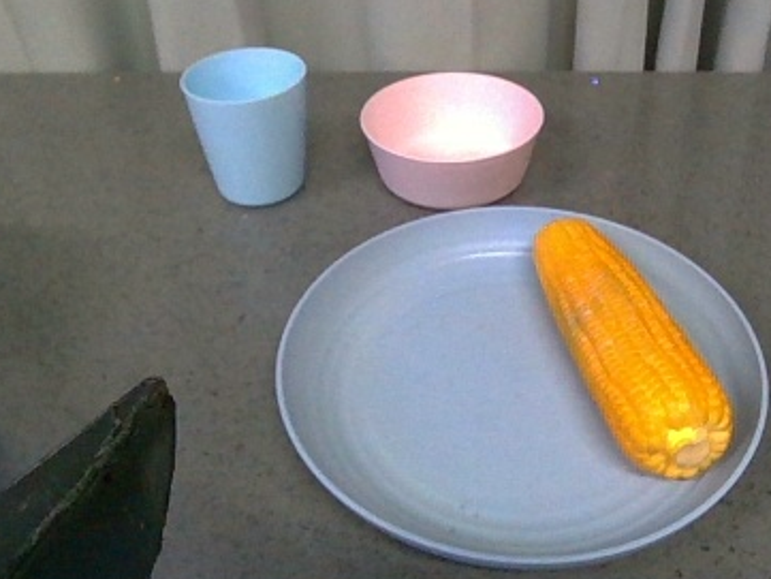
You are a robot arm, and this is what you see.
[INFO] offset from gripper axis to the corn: right by 3.0 in, then down by 6.8 in
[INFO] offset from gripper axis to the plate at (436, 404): left by 0.7 in, then down by 8.3 in
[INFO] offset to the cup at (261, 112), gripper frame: left by 4.8 in, then down by 5.3 in, then forward by 15.2 in
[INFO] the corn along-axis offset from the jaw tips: 7.2 in
